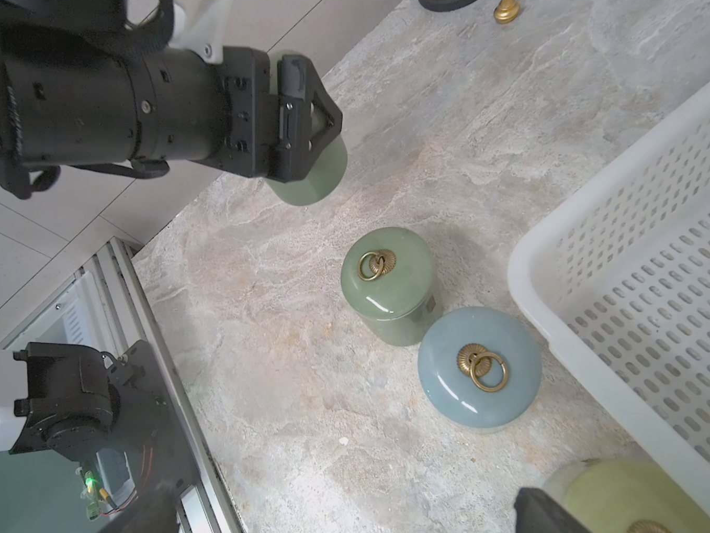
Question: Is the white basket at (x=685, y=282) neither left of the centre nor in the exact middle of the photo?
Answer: Yes.

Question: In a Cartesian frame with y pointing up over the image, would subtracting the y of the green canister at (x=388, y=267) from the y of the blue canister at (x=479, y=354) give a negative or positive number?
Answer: Negative.

